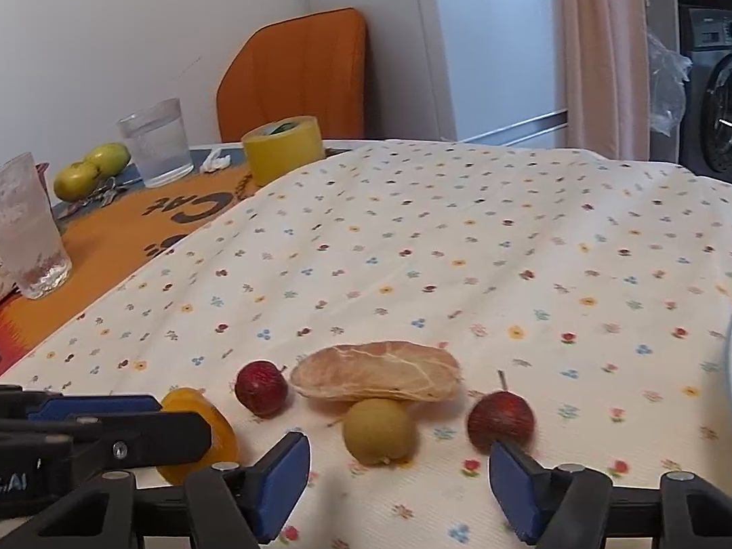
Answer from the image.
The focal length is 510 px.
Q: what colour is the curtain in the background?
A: the curtain is pale pink.
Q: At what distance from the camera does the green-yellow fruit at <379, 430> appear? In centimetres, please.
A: about 18.4 cm
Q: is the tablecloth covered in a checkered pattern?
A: no, it's printed with little flowers.
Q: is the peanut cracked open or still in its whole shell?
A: it's still in its whole shell.
